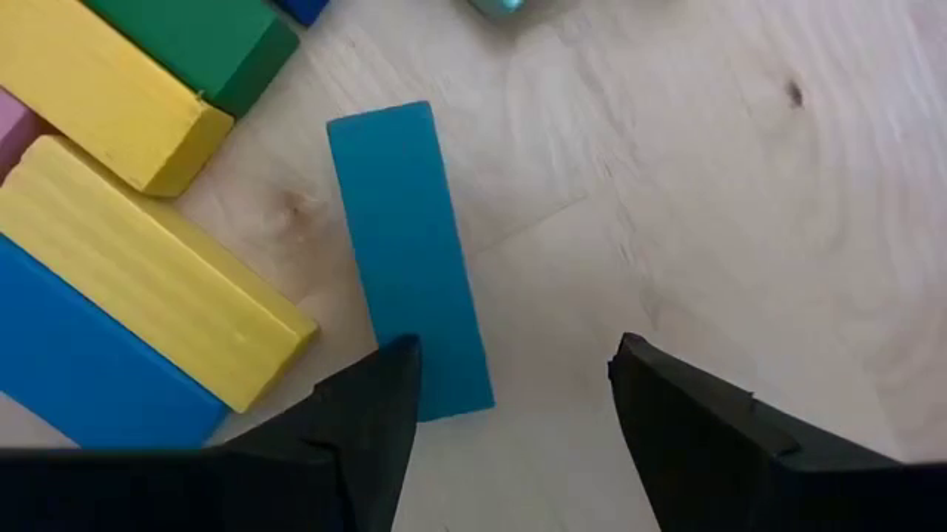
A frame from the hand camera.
If the blue block at (83, 374) moves right, does it get farther from the gripper?
[A] No [B] Yes
Answer: [A]
in the photo, which way should the gripper shift sideways to get out of the way of the long yellow block at (110, 237)?
[A] left [B] right
Answer: [B]
Judging by the image, which way, down or up, should the blue block at (83, 374) go to reach the long yellow block at (110, 237)?
[A] down [B] up
Answer: [B]
